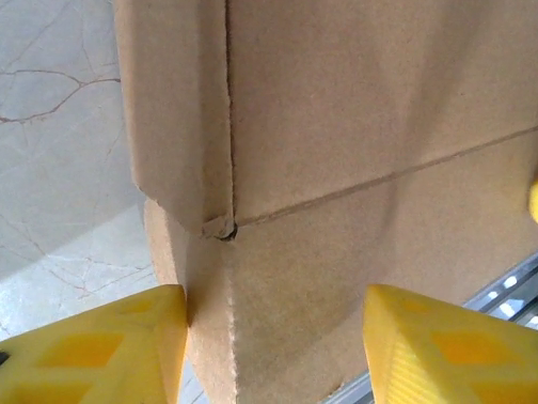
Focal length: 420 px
Operator: I'm trying to aim at the cardboard at 374,114 — tell me the sideways and up/down shift.
Robot: right: 2.1 centimetres, up: 3.9 centimetres
Operator: Teleop check — nudging the hand 0.6 centimetres forward, would it still be short of the cardboard at 374,114?
Robot: yes
